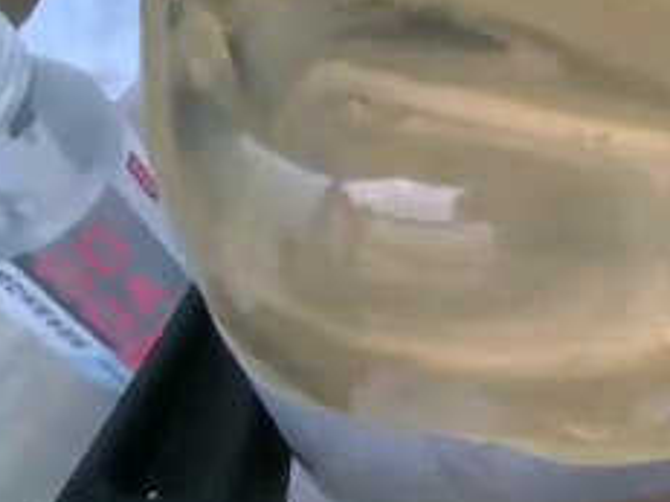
Query: Work out how far the surface at (82,140) is from the camera's viewpoint. No need to be exact.
Result: About 0.23 m from the camera.
Query: Work out how far the surface at (62,79) is from the camera's viewpoint. No need to be exact.
Result: About 0.22 m from the camera.
Query: Work out how far the surface at (204,457) is from the camera's viewpoint. No need to be exact.
Result: About 0.09 m from the camera.
Query: Work out how far the surface at (44,445) is from the camera's viewpoint. No need to be exact.
Result: About 0.37 m from the camera.
Query: Work out how far the surface at (126,282) is from the camera's viewpoint. No need to be exact.
Result: About 0.26 m from the camera.
